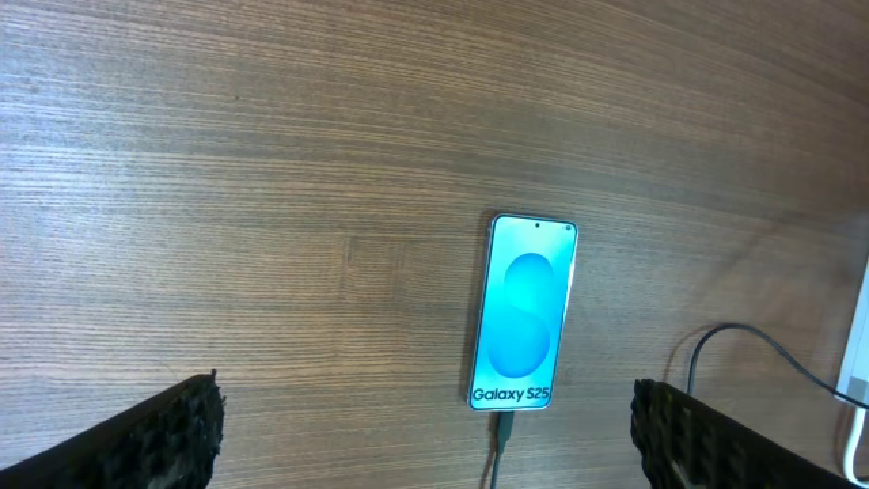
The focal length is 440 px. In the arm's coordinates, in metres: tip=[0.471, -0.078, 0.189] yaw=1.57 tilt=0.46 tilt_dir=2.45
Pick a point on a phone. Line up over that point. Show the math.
Phone: at (532, 242)
Spot straight below the gripper: (340, 264)
Gap right in the picture ~ 0.136 m
Gap up in the picture ~ 0.012 m
Picture right, in the arm's axes = (cos(yaw), sin(yaw)) = (cos(1.57), sin(1.57)) = (0.001, 1.000)
Picture up, in the arm's axes = (-sin(yaw), cos(yaw)) = (-1.000, 0.001)
Move = gap right * picture right + gap up * picture up = 0.136 * (0.001, 1.000) + 0.012 * (-1.000, 0.001) = (-0.012, 0.136) m
Target = tip + move = (0.471, -0.078) + (-0.012, 0.136) = (0.459, 0.058) m
Length of the move = sqrt((-0.012)**2 + 0.136**2) = 0.137 m
Lined up to begin with (within 0.02 m)? 0.137 >= 0.02, so no
